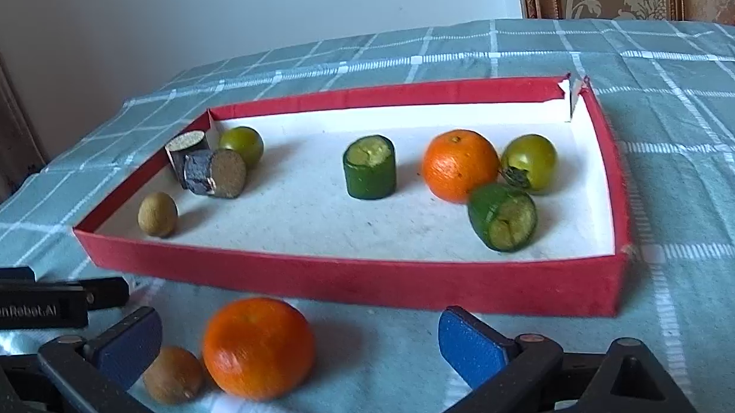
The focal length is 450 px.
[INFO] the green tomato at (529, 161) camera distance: 21.0 cm
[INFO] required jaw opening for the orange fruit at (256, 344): 4.4 cm
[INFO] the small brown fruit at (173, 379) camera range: 16.9 cm
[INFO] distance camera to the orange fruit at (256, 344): 15.9 cm
